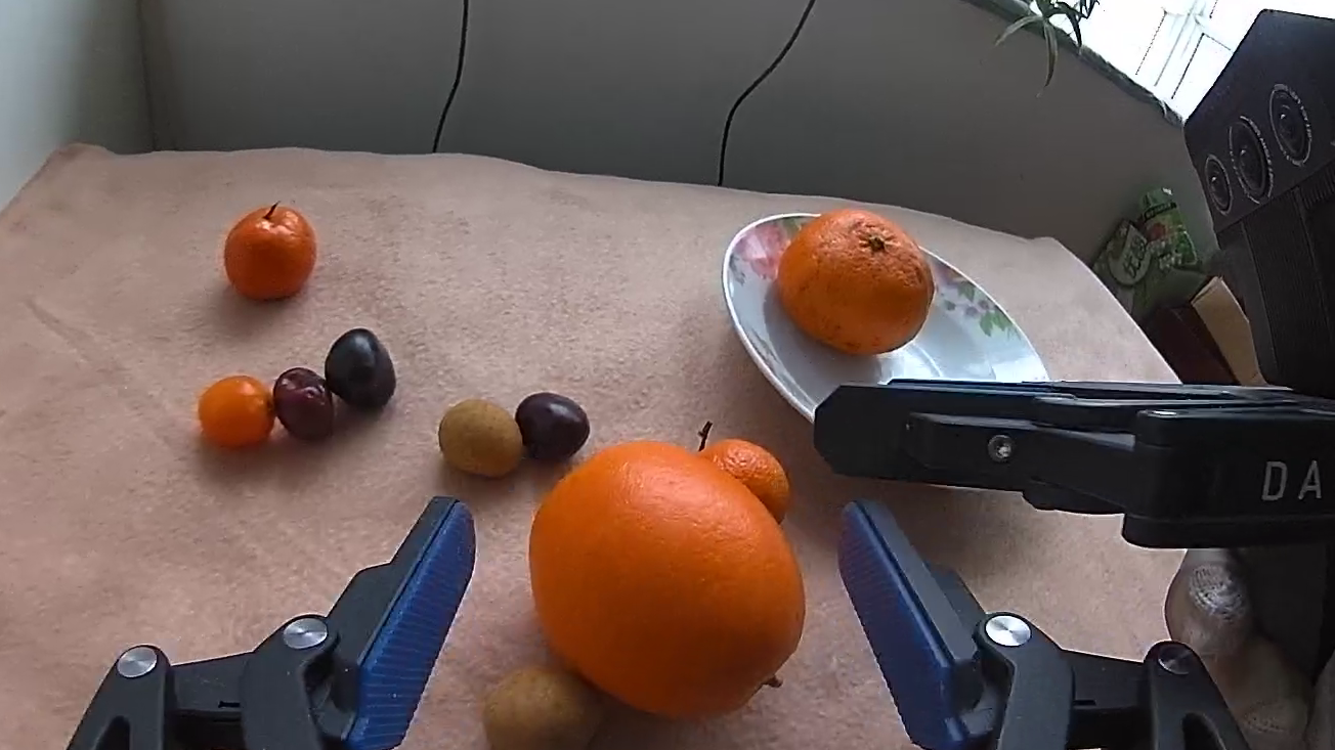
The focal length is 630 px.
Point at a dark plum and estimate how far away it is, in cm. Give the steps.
Location: (552, 425)
Edge pixels: (522, 436), (584, 413)
Apparent span = sqrt((584 - 522)**2 + (436 - 413)**2) = 66 px
Real span ~ 2.2 cm
Depth = focal length * real span / apparent span = 630 * 2.2 / 66 = 21.0 cm
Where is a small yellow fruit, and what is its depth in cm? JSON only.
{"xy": [541, 715], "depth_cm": 13.2}
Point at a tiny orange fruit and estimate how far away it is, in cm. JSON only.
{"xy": [233, 410], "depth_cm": 17.0}
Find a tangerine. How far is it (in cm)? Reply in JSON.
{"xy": [665, 581], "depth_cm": 12.2}
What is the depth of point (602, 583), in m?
0.125
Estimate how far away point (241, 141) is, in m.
0.412
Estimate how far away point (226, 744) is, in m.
0.058
